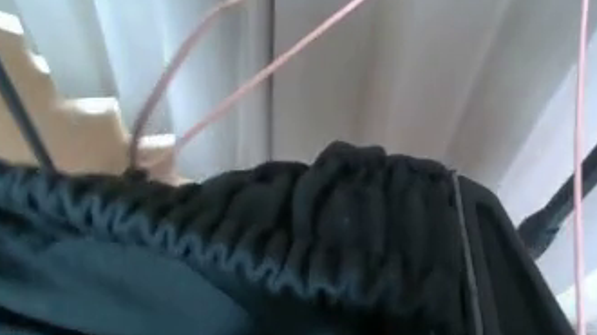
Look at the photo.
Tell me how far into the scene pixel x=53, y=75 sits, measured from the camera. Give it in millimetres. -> 1497
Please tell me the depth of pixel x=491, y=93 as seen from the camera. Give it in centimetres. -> 82.5
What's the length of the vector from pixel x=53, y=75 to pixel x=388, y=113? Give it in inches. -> 36.1
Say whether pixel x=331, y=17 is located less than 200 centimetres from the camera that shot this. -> Yes
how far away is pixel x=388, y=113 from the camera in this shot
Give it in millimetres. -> 915
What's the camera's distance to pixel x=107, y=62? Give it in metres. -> 1.390
